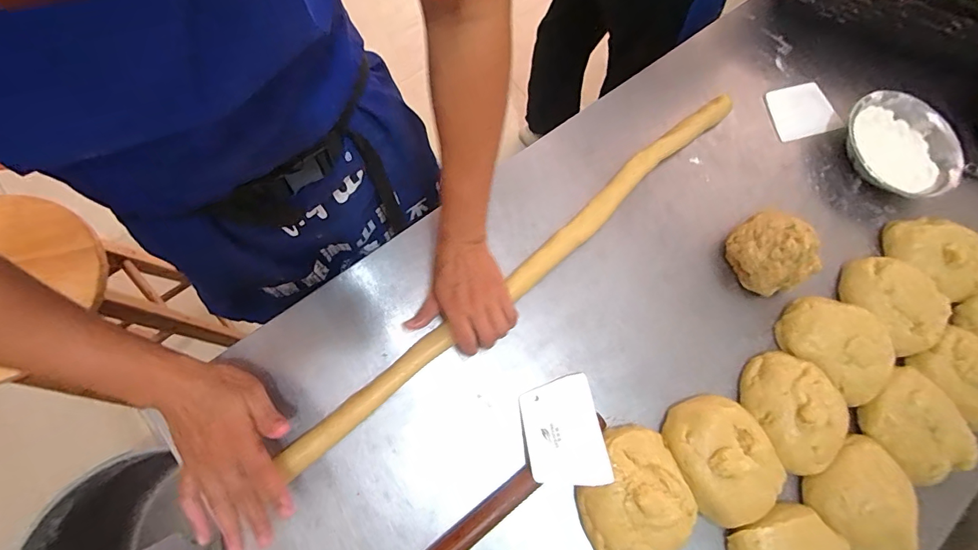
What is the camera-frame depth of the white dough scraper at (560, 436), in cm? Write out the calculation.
Edge pixels: (557, 378), (587, 486)
Physical size across the line of sight: about 14.2 cm
Size in pixels = sqrt((587 - 557)^2 + (486 - 378)^2) = 112 px
Focal length: about 430 px
Depth = focal length * physical size / size in pixels = 430 * 14.2 / 112 = 54.5 cm
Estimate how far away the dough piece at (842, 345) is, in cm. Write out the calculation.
Edge pixels: (790, 302), (887, 383)
Physical size across the line of sight: about 17.8 cm
Size in pixels = sqrt((887 - 790)^2 + (383 - 302)^2) = 126 px
Depth = focal length * physical size / size in pixels = 430 * 17.8 / 126 = 60.7 cm
